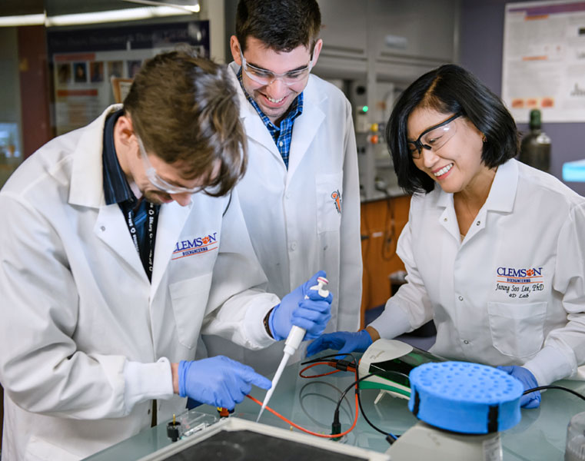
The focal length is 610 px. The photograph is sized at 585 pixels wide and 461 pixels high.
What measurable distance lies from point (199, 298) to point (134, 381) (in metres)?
0.30

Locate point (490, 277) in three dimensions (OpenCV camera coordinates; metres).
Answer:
(0.55, 0.13, 1.68)

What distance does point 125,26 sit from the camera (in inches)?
111

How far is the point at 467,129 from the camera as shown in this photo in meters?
1.62

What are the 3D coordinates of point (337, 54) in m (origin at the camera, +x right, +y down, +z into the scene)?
(0.26, -1.04, 3.62)

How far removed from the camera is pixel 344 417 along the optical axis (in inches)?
54.0

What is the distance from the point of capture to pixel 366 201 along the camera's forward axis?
407cm

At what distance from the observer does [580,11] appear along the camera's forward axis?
4.28 m

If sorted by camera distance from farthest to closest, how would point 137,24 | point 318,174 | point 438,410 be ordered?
point 137,24 > point 318,174 > point 438,410

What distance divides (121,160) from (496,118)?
96 cm

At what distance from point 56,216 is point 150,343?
14.8 inches

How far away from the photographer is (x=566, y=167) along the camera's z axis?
14.0 ft

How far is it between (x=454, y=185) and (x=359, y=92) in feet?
7.79

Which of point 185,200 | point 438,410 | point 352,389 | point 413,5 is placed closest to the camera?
point 438,410

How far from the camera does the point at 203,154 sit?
112cm

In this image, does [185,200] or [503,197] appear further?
[503,197]

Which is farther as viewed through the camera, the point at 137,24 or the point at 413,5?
the point at 413,5

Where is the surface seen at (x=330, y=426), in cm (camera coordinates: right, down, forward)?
(8, 43, 133)

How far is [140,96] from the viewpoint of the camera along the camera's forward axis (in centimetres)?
116

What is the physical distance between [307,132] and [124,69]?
3.94 ft

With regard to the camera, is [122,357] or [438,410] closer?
[438,410]

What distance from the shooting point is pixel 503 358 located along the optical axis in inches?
67.2

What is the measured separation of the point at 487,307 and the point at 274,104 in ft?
2.79
